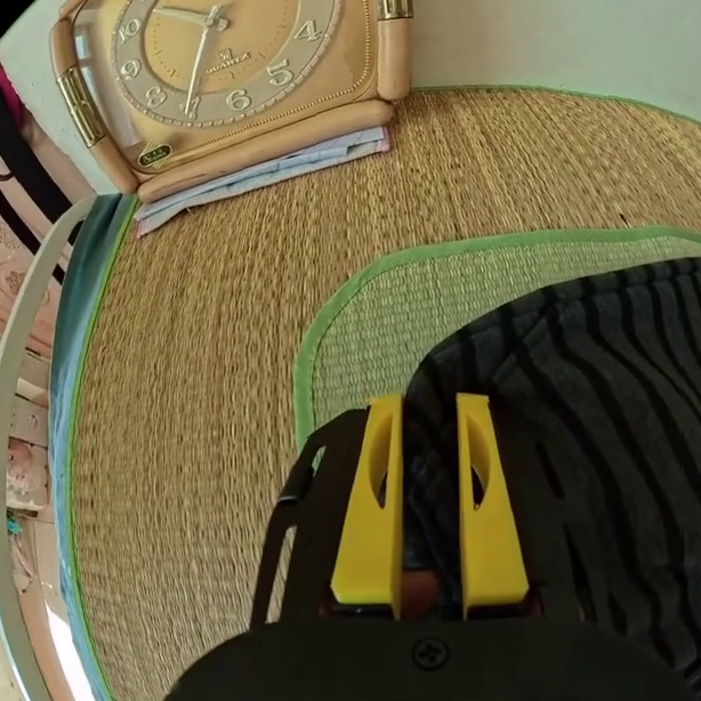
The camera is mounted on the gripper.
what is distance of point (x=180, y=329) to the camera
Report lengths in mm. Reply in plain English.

Along the camera's viewing axis, point (x=180, y=329) is 283 millimetres out.

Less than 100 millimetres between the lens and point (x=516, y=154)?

No.

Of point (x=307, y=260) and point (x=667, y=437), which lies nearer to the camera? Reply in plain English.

Of the two, point (x=307, y=260) and point (x=667, y=437), the one nearest the camera is point (x=667, y=437).

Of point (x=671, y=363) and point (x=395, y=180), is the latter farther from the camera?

Yes.

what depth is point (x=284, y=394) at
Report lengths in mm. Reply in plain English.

The z-distance from the camera to point (x=284, y=394) is 225 millimetres.

